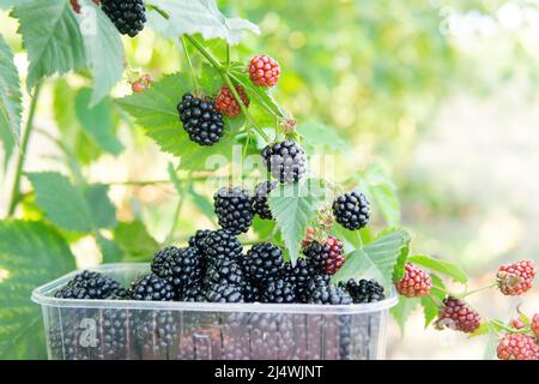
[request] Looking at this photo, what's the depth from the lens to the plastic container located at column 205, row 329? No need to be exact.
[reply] The plastic container located at column 205, row 329 sits about 45 cm away.
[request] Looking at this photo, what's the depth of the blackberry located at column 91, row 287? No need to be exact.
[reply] The blackberry located at column 91, row 287 sits about 48 cm away.
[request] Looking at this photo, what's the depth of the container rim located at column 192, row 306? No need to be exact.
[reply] The container rim located at column 192, row 306 sits about 45 cm away.
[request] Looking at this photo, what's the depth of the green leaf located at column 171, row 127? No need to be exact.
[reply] The green leaf located at column 171, row 127 sits about 54 cm away.
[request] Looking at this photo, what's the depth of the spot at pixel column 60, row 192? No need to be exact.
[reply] The spot at pixel column 60, row 192 sits about 65 cm away.
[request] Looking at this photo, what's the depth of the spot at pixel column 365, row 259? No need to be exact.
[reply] The spot at pixel column 365, row 259 sits about 48 cm away.
